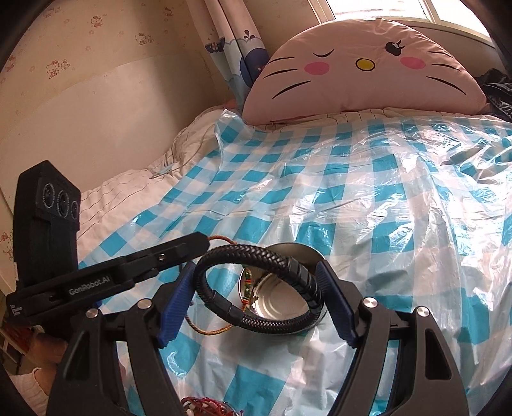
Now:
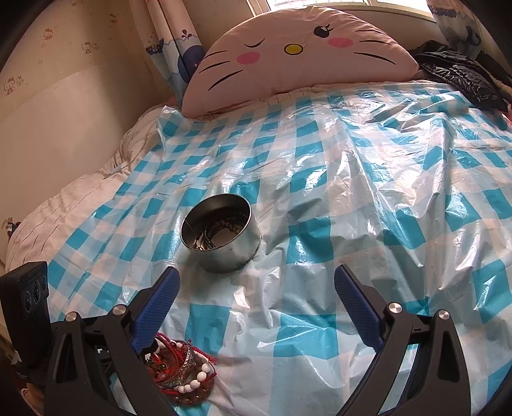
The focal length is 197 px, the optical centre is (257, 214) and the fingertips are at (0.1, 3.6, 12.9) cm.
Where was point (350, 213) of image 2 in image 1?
[433, 297]
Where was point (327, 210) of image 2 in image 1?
[411, 287]
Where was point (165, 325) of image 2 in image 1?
[205, 378]
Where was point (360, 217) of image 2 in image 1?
[443, 304]
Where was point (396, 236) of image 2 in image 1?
[469, 332]
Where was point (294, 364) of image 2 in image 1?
out of view
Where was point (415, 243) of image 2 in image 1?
[480, 338]
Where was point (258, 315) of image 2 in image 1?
[313, 394]
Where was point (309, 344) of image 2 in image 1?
out of view
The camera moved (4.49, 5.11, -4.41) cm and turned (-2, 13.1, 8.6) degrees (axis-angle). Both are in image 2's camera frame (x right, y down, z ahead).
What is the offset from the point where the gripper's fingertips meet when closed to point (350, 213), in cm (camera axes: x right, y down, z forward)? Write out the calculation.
Match in image 1: (433, 297)
Lens distortion: too large to triangulate
Depth by eye ≈ 19.8 cm
Right of the camera ≈ 10.2 cm
Down from the camera ≈ -0.1 cm
Offset = (right, down, depth) − fingertips = (10.2, -0.1, 19.8) − (0.1, 3.6, 12.9) = (10.1, -3.7, 6.9) cm
Would the fingertips close on that exact spot? no
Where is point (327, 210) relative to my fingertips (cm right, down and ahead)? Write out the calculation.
Match in image 1: (411, 287)
Lens distortion: too large to triangulate
Depth by eye ≈ 22.0 cm
Right of the camera ≈ 8.2 cm
Down from the camera ≈ -0.5 cm
Offset = (right, down, depth) − fingertips = (8.2, -0.5, 22.0) − (0.1, 3.6, 12.9) = (8.1, -4.1, 9.1) cm
Would the fingertips close on that exact spot? no
